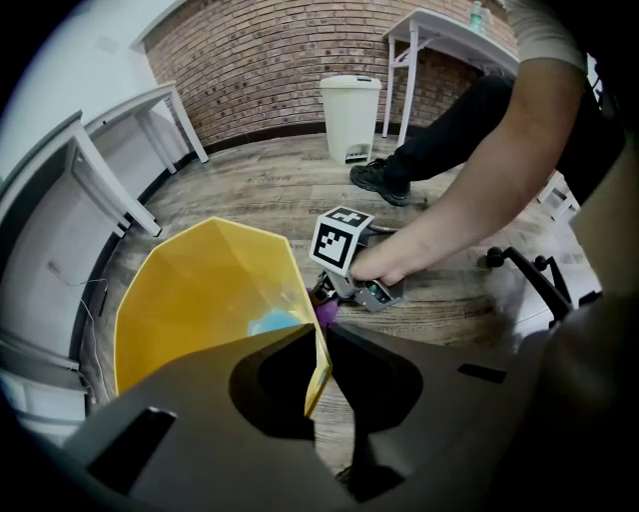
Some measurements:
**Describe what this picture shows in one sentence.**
A fisheye view from a gripper shows a room with a wooden floor, a brick wall and white tables, where a person's arm reaches down to a device with black-and-white markers.

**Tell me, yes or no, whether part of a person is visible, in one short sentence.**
Yes, part of a person is visible.

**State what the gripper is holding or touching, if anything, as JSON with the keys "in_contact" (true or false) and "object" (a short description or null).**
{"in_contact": true, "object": "rim of a yellow open container"}

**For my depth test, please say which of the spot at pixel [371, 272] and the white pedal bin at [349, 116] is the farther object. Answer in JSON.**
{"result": "white pedal bin at [349, 116]"}

